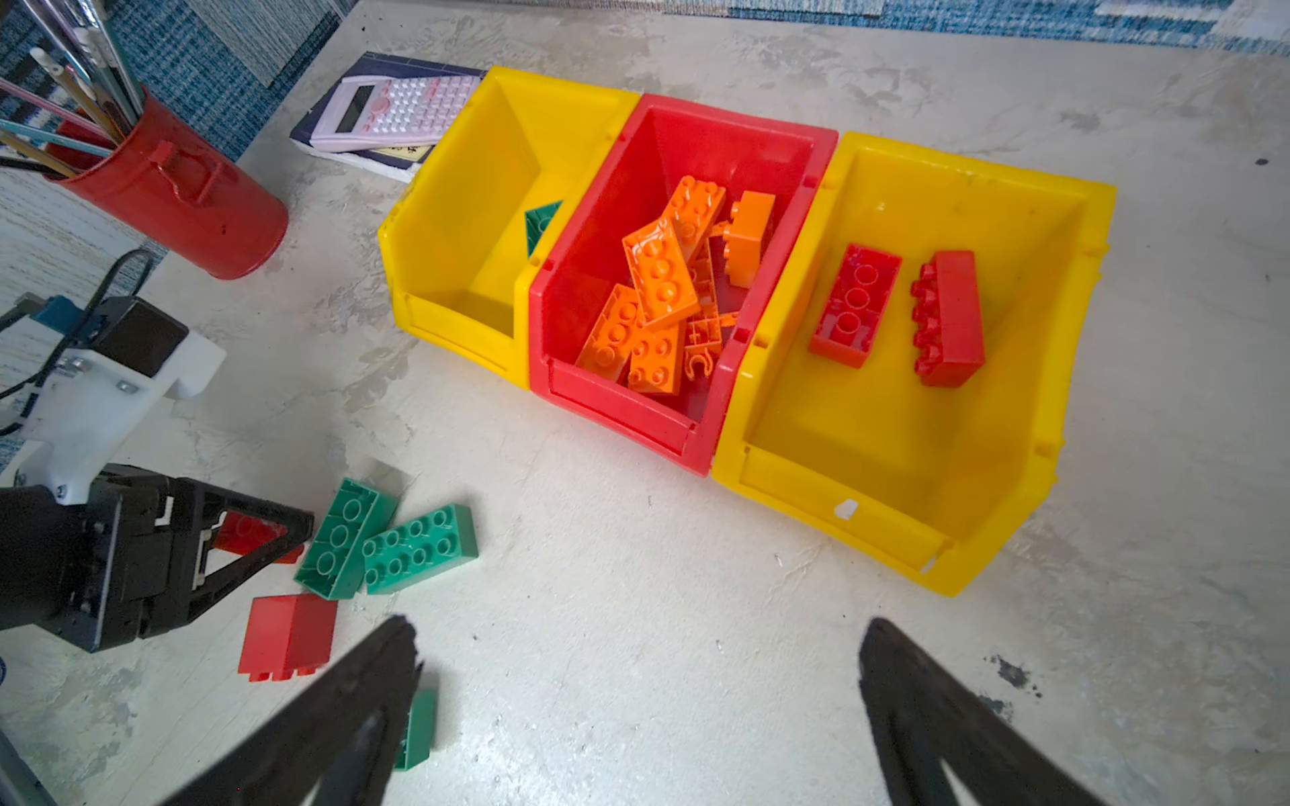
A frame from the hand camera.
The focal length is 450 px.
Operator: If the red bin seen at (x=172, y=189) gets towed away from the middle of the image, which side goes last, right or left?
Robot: right
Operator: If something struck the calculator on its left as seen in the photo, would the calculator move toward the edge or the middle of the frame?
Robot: the middle
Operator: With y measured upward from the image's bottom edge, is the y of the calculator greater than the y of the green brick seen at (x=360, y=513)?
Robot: yes
